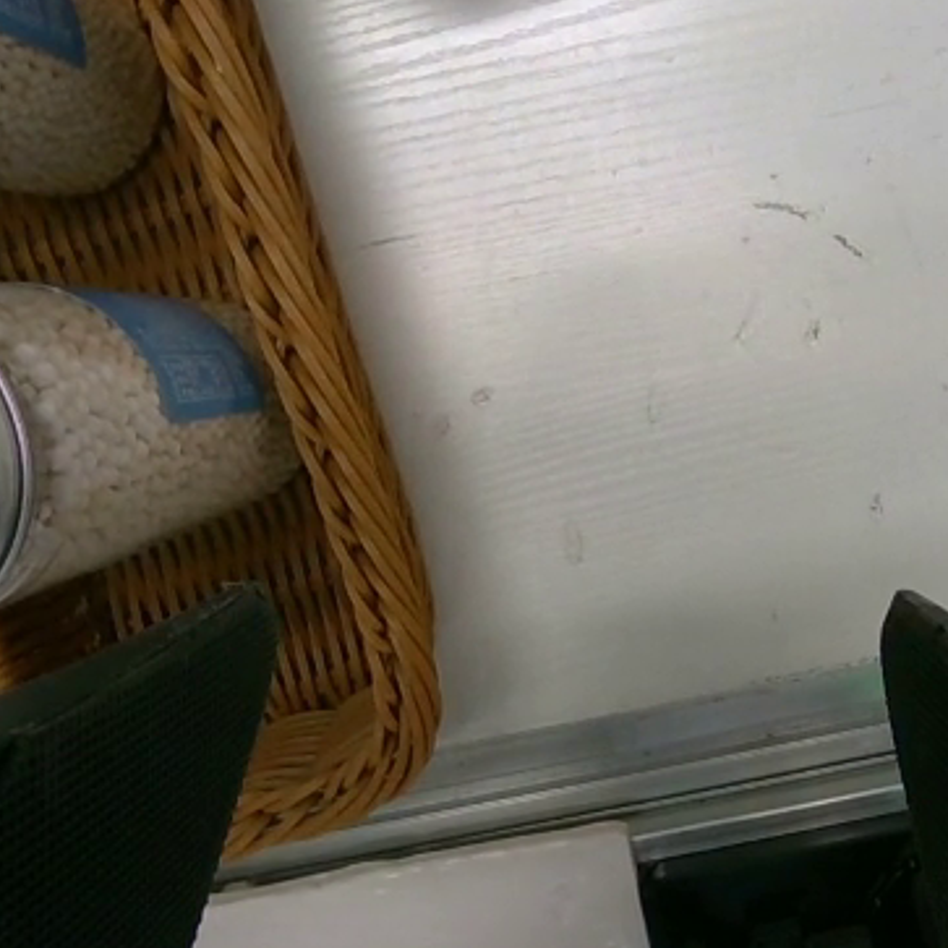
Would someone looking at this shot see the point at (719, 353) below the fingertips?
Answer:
no
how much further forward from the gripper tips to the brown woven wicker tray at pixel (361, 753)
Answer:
3.2cm
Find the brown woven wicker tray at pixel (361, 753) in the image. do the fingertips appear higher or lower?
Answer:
higher
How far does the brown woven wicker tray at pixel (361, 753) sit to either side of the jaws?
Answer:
left by 5.9cm
